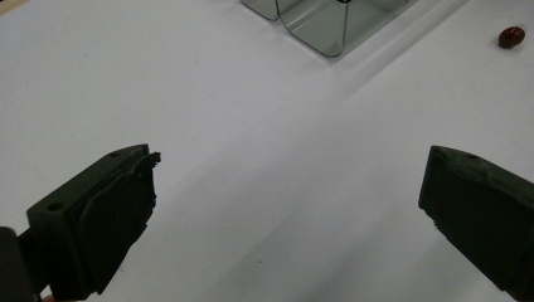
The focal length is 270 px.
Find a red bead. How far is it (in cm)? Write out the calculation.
Pixel: (513, 35)
Opposite edges: (511, 27), (511, 48)
Size in the image = 48 - 27 = 21 px
True size: about 1.2 cm
Depth = focal length * true size / size in the image = 270 * 1.2 / 21 = 15.4 cm
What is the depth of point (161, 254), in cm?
13.6
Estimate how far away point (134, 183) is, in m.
0.076
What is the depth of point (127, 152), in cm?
8.0
